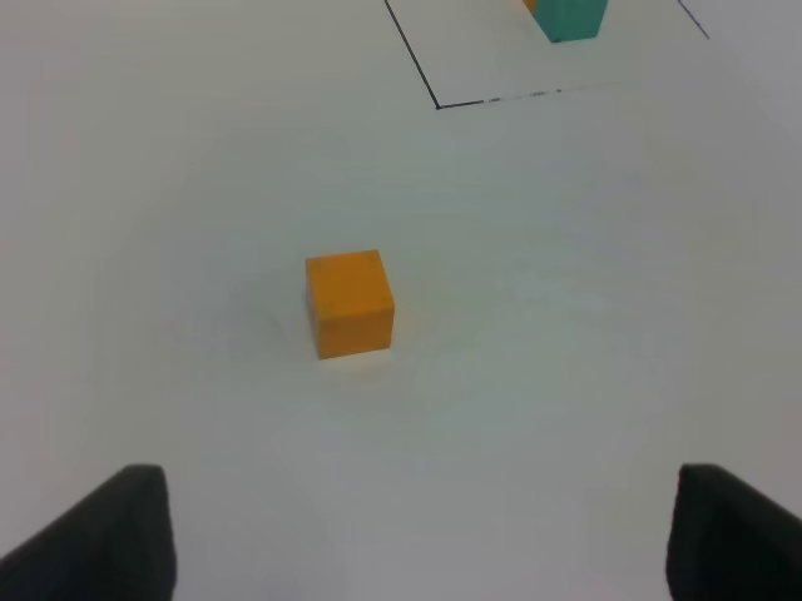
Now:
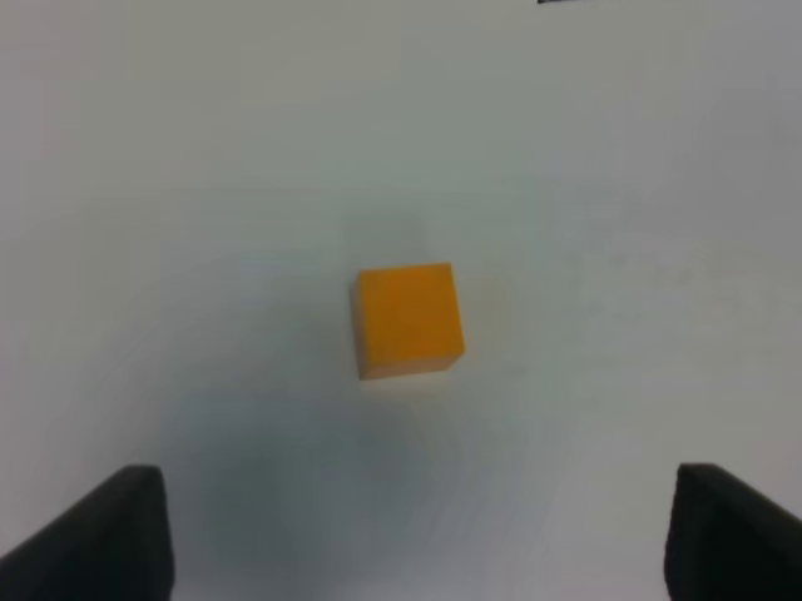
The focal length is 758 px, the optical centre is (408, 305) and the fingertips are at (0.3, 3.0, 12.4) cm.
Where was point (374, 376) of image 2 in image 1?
[327, 355]
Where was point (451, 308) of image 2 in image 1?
[381, 279]
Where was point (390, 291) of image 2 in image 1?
[331, 271]
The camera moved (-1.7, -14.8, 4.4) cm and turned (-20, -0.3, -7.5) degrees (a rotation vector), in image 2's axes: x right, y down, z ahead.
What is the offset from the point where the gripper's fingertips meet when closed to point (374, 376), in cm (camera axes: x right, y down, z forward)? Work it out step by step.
Same point in image 1: (327, 355)
Lens distortion: small
With the camera's turn undone = (327, 355) rotated by (20, 0.3, 7.5) degrees = (340, 74)
Parallax in y = 74 - 376 = -302 px
Pixels from centre = 74 - 305 = -231 px
Depth = (focal length × move down - pixels from centre × move ahead) / parallax = (758 × (-14.8) - (-231) × 4.4) / (-302) = (-11218.4 - (-1016.4)) / (-302) = -10202 / (-302) = 33.8 cm
Right of the camera = (x - centre x) × depth / focal length = (374 - 408) × 33.8 / 758 = -1.5 cm
Down from the camera = (y - centre y) × depth / focal length = (376 - 305) × 33.8 / 758 = 3.2 cm
From the fingertips = (right, down, depth) - fingertips = (-1.5, 3.2, 33.8) - (0.3, 3.0, 12.4) = (-1.8, 0.2, 21.4) cm
Between the fingers? no
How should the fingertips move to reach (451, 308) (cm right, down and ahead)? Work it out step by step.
Same point in image 1: (381, 279)
Lens distortion: small
With the camera's turn undone = (381, 279) rotated by (20, 0.3, 7.5) degrees = (405, -3)
Parallax in y = -3 - 308 = -311 px
Pixels from centre = -3 - 305 = -308 px
Depth = (focal length × move down - pixels from centre × move ahead) / parallax = (758 × (-14.8) - (-308) × 4.4) / (-311) = (-11218.4 - (-1355.2)) / (-311) = -9863.2 / (-311) = 31.7 cm
Right of the camera = (x - centre x) × depth / focal length = (451 - 408) × 31.7 / 758 = 1.8 cm
Down from the camera = (y - centre y) × depth / focal length = (308 - 305) × 31.7 / 758 = 0.1 cm
From the fingertips = (right, down, depth) - fingertips = (1.8, 0.1, 31.7) - (0.3, 3.0, 12.4) = (1.5, -2.9, 19.3) cm
Between the fingers? no
